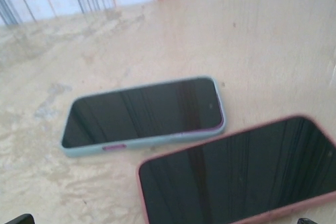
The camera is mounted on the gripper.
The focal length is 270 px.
What length does the blue phone at column 144, row 114 have? 15.0 centimetres.
